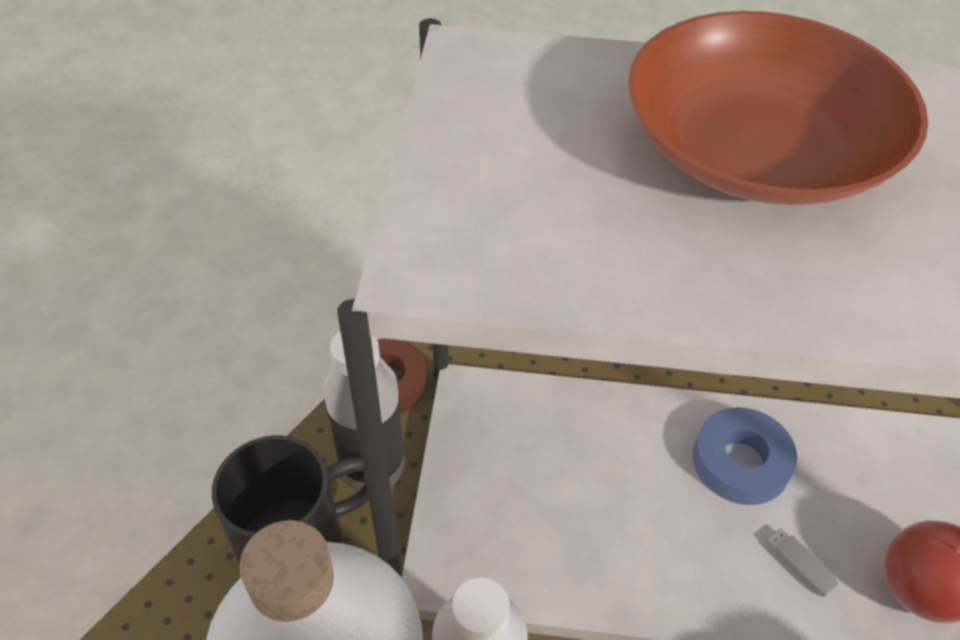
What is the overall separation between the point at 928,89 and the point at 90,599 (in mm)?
1231

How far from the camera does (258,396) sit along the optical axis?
1.492 m

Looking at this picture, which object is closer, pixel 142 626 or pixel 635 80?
pixel 635 80

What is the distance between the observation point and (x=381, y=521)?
49.3 centimetres

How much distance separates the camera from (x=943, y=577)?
22.13 inches

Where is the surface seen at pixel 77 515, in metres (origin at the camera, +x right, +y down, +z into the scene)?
(-0.599, 0.291, 1.353)

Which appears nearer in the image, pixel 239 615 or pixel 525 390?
pixel 239 615

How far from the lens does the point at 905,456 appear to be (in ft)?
2.230

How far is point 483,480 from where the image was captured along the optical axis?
26.07 inches

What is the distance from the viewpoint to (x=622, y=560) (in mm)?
625

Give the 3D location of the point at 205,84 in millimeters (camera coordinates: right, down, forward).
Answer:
(-607, -520, 2011)

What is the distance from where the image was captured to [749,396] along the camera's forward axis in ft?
2.336

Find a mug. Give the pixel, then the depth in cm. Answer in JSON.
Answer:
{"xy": [280, 489], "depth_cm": 65.0}

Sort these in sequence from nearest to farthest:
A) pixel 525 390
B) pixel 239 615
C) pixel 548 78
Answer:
pixel 239 615 → pixel 548 78 → pixel 525 390

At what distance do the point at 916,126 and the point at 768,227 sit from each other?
0.258ft

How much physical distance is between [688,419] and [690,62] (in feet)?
1.077

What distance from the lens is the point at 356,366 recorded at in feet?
1.254

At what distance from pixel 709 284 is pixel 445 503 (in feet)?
1.095
